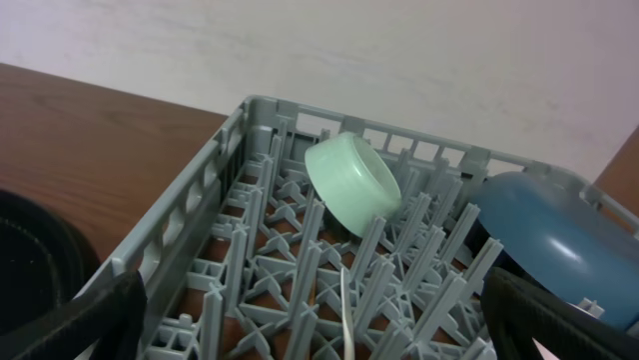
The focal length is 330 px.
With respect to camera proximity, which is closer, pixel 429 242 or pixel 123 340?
pixel 123 340

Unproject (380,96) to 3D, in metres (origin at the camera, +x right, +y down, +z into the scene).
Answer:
(0.112, -0.143, 0.564)

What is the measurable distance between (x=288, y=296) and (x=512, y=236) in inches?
8.34

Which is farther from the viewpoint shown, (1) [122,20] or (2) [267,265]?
(1) [122,20]

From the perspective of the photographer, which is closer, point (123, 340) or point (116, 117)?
point (123, 340)

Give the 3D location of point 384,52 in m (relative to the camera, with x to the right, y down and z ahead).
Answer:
(0.112, -0.206, 0.530)

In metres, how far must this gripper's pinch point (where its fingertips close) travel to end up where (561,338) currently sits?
0.06

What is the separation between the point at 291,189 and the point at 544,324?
14.36 inches

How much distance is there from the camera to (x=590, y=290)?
26.1cm

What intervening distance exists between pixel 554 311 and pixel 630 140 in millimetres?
737

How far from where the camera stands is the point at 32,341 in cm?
6.0

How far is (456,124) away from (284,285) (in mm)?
448

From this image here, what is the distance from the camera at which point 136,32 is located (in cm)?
53.6

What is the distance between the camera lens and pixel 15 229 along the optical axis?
0.939 feet

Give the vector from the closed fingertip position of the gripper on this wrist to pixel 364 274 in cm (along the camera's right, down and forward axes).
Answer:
(4.7, 5.7, 21.5)

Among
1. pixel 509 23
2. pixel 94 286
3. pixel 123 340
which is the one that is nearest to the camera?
pixel 123 340

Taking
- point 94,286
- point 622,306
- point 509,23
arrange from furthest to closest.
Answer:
point 509,23
point 622,306
point 94,286

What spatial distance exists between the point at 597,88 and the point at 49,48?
0.95m

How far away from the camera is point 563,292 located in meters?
0.27

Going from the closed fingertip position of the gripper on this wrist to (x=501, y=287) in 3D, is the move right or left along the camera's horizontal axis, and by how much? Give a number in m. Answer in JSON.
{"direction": "right", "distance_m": 0.046}

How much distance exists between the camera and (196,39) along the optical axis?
0.54 m

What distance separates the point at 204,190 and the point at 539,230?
302 mm

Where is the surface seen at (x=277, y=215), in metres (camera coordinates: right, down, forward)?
(-0.045, 0.042, 0.371)

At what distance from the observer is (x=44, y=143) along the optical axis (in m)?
0.41

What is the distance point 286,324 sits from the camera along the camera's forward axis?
0.26 metres

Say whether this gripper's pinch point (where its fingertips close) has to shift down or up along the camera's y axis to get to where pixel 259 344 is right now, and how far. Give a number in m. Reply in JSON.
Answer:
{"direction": "down", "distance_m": 0.088}

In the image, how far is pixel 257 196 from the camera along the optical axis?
0.890ft
